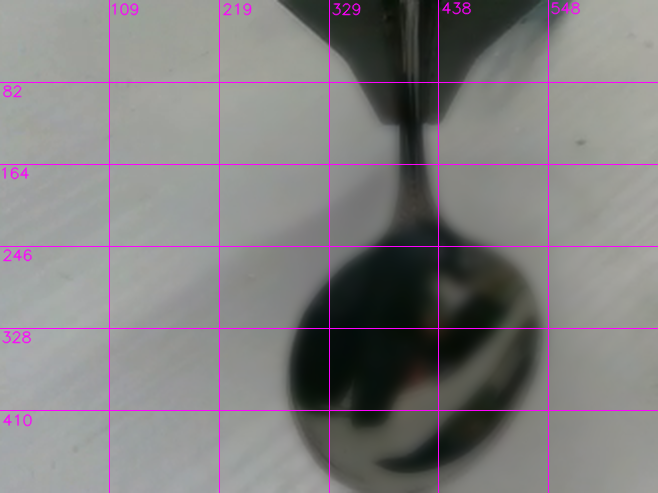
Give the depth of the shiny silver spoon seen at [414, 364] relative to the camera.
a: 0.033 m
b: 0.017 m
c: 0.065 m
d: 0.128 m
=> d
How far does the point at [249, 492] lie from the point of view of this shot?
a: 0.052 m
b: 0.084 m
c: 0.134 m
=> c
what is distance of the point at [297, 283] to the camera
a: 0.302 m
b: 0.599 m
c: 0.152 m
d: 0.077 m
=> c
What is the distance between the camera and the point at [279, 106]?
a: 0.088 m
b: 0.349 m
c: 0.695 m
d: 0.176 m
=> d
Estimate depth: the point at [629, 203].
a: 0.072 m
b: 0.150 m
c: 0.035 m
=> b
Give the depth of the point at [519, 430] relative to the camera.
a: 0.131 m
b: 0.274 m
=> a
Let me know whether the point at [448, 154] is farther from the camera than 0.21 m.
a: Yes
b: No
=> b
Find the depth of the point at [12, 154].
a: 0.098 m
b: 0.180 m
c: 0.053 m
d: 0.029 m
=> b
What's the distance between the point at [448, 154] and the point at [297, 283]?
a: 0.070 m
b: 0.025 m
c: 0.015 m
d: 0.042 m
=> d
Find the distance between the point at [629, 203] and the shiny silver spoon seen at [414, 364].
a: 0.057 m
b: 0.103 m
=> a
